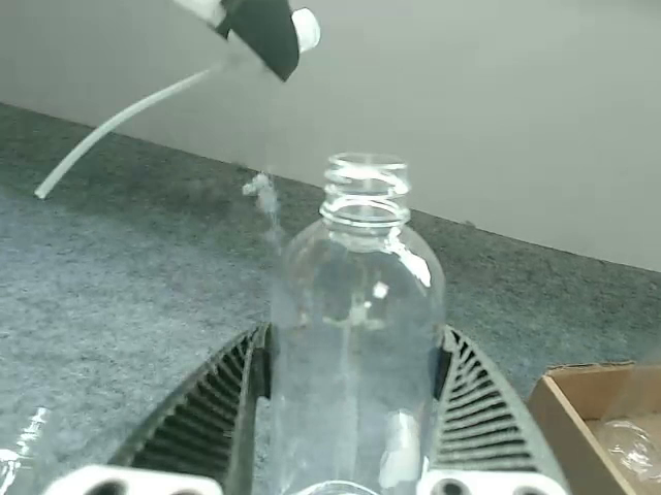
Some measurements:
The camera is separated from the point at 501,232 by 0.447 m.
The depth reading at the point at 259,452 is 0.223 m.
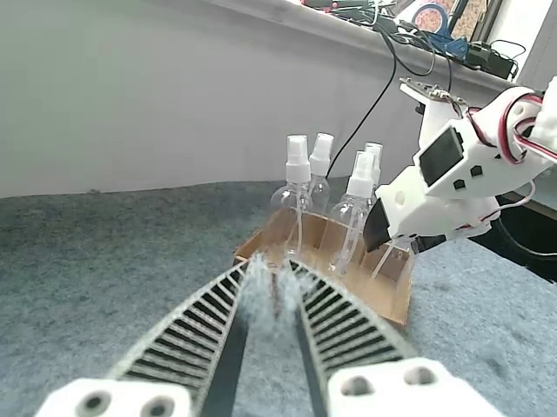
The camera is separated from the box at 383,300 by 0.409 m.
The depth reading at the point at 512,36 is 1.138 m.
